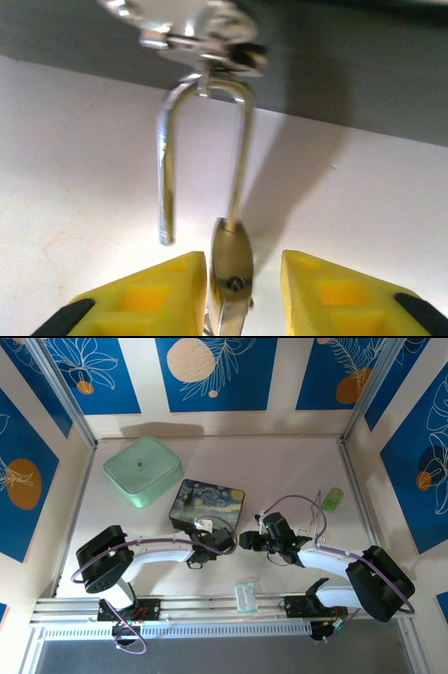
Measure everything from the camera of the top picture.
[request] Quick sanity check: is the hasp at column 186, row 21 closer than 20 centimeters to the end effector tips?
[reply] yes
